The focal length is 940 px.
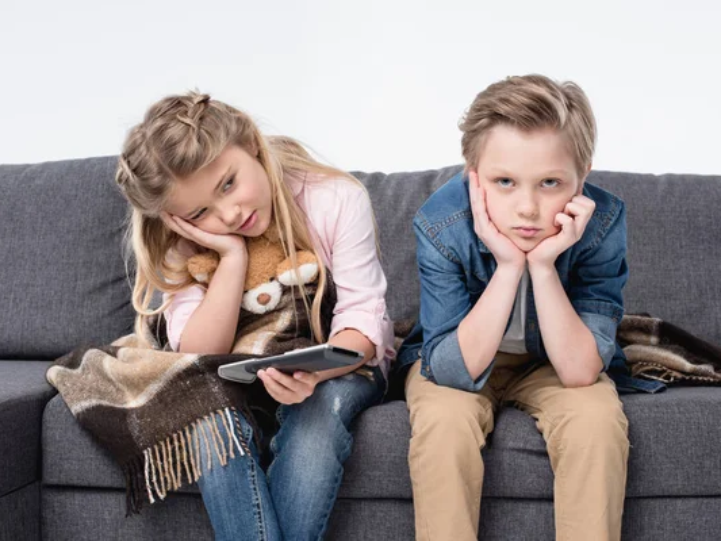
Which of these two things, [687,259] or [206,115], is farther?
[687,259]

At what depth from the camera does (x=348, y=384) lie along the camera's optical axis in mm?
1632

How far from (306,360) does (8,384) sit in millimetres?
734

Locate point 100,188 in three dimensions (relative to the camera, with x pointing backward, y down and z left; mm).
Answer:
(-2362, -205, 651)

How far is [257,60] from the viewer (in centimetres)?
287

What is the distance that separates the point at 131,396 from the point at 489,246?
26.8 inches

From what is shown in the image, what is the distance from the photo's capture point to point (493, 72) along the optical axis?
109 inches

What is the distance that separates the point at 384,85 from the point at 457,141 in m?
0.28

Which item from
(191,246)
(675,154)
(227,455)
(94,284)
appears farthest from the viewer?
(675,154)

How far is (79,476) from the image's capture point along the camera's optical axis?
5.48 feet

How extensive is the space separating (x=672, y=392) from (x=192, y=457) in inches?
33.9

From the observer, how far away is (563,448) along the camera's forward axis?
1.47m

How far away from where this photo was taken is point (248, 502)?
4.93ft

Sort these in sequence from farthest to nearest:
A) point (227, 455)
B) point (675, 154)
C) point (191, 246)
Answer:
point (675, 154) → point (191, 246) → point (227, 455)

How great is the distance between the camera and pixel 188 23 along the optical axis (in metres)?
2.90

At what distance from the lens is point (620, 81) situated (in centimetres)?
272

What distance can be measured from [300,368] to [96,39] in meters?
1.88

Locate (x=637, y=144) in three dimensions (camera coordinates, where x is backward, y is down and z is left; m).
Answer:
(-2.74, -0.37, -0.81)

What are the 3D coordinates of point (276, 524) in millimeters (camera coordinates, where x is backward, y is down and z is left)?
(-1507, 407, 134)

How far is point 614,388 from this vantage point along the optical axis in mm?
1616

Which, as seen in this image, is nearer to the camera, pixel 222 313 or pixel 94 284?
pixel 222 313

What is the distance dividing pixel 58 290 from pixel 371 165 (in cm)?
102

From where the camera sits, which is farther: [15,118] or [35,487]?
[15,118]
